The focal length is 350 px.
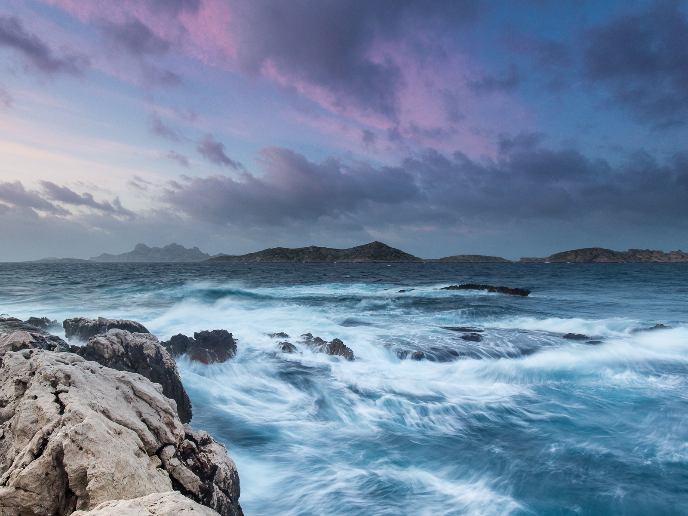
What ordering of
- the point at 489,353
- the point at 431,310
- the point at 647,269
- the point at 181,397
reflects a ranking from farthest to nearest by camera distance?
the point at 647,269, the point at 431,310, the point at 489,353, the point at 181,397

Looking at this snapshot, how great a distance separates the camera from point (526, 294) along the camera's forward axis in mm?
30080

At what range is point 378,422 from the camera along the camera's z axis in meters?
7.66

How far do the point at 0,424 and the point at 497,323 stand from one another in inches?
745

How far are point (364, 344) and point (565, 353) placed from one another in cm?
693

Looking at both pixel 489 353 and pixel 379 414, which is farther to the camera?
pixel 489 353

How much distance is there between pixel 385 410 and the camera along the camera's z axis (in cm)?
822

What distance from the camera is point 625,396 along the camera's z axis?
948 centimetres

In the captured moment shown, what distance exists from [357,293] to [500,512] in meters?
26.2

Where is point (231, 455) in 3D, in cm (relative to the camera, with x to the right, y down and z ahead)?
(-206, 362, 626)

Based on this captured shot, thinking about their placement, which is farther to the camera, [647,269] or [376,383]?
[647,269]

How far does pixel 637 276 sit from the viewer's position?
54044 millimetres

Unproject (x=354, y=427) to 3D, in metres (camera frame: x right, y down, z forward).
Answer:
(0.19, 3.61, 7.46)

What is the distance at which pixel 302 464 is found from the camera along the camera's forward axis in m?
6.17

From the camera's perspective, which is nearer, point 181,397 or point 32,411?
point 32,411

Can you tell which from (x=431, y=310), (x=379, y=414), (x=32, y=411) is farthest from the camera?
(x=431, y=310)

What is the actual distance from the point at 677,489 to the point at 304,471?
582 cm

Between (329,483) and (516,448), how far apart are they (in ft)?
12.0

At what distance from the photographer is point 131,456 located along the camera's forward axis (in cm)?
273

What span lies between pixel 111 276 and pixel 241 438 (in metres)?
50.8

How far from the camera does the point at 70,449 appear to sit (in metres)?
2.48

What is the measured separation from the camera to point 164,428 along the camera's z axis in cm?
365

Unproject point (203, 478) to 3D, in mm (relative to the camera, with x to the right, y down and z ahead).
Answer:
(-1424, 2227, 3425)
